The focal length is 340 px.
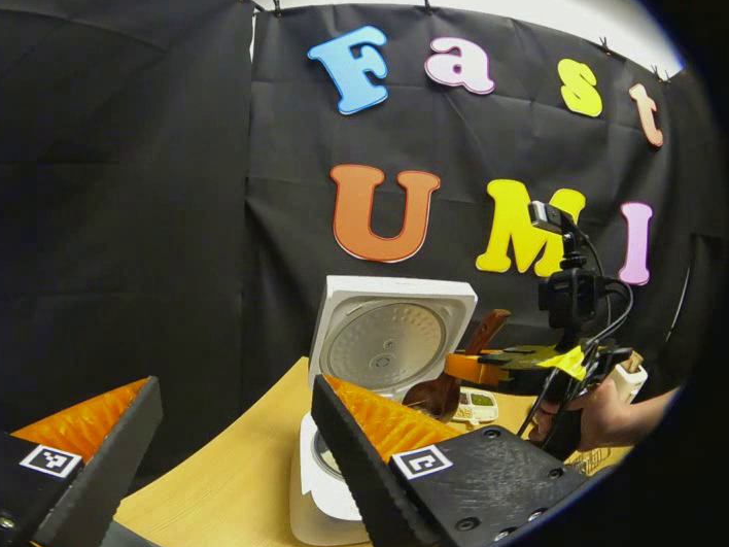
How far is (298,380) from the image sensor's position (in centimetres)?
73.2

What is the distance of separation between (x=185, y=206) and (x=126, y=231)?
0.177 meters

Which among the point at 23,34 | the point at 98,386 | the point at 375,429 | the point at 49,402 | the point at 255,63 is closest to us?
the point at 375,429

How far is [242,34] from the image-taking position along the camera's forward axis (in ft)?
2.356

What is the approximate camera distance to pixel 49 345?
1.453 feet

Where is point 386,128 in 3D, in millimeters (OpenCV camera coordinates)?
(90, -455, 858)

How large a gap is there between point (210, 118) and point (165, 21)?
1.161ft

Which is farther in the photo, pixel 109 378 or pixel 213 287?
pixel 213 287

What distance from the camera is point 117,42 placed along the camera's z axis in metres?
0.395

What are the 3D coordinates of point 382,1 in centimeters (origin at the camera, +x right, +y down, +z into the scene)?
(18.6, -101.6, 76.9)

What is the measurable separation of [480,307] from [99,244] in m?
0.982

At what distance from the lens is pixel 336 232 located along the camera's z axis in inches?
35.87

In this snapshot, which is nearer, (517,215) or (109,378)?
(109,378)

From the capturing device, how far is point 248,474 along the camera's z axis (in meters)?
0.413

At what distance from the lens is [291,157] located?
869 millimetres

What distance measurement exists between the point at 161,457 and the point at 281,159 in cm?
113.9

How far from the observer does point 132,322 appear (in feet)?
2.059

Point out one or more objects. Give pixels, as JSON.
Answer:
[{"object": "white rice cooker", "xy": [326, 493]}, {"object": "wooden spoon", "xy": [442, 394]}]
